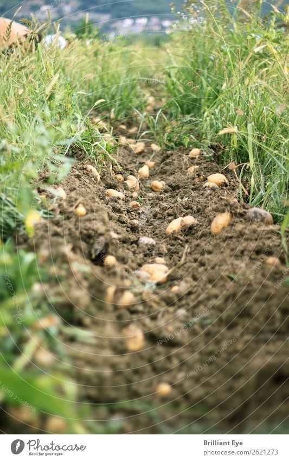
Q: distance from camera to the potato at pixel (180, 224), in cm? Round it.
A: 170
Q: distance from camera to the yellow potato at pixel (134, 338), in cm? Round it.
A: 124
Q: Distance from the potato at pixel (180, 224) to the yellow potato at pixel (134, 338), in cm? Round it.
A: 54
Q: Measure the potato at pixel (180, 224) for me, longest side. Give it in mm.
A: 93
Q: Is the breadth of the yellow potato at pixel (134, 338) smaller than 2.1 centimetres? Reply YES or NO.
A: NO
